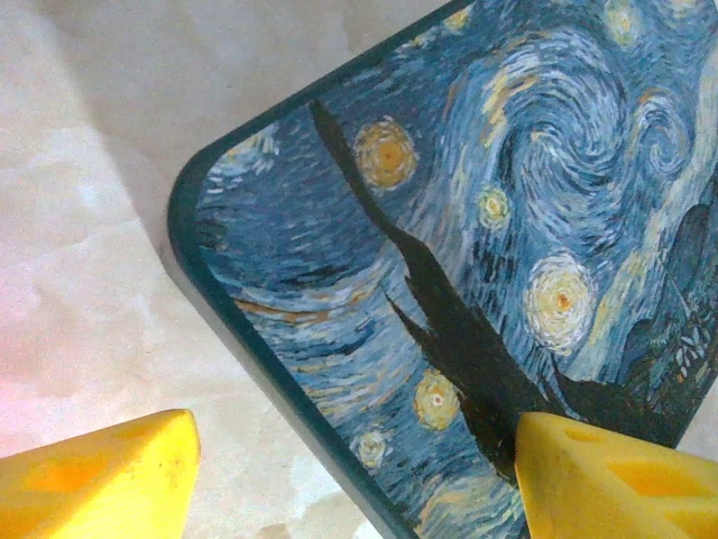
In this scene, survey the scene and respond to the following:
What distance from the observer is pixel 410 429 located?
8.1cm

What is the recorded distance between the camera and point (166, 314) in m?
0.133

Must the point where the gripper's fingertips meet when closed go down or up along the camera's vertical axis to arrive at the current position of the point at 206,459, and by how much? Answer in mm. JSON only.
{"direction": "down", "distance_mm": 24}

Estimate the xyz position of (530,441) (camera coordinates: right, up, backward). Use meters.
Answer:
(0.035, -0.033, -0.087)

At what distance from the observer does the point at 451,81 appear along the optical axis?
0.284 ft

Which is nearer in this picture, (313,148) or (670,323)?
(313,148)

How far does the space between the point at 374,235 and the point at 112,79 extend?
103 mm

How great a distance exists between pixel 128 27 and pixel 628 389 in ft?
0.567

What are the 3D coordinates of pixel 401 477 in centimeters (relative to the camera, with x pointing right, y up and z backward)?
(0.9, -3.8, -8.1)

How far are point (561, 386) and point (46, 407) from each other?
133mm

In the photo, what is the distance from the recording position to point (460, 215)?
0.285 ft

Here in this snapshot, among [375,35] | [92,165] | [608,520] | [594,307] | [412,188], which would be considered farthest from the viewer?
[375,35]

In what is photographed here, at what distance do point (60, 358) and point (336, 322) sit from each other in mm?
92

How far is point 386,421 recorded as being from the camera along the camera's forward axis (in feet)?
0.261

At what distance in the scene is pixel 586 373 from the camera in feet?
0.339

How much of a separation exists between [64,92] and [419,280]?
0.377ft

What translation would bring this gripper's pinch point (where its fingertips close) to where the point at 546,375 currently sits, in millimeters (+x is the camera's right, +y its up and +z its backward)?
(42, 12, -3)

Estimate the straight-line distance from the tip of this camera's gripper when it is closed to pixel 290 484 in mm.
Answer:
70

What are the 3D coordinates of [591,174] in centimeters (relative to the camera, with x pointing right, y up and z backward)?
(5.8, 2.4, -10.5)

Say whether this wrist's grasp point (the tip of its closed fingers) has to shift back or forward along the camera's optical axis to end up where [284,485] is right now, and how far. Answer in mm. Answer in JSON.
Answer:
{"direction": "forward", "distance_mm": 54}

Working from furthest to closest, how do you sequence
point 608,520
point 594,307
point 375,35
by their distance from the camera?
1. point 375,35
2. point 594,307
3. point 608,520

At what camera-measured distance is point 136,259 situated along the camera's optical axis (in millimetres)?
130

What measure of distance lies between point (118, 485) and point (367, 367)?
4.2cm

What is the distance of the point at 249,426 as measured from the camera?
0.144m

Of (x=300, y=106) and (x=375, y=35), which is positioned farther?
(x=375, y=35)

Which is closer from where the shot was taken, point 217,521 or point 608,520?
point 608,520

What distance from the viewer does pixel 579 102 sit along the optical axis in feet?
0.337
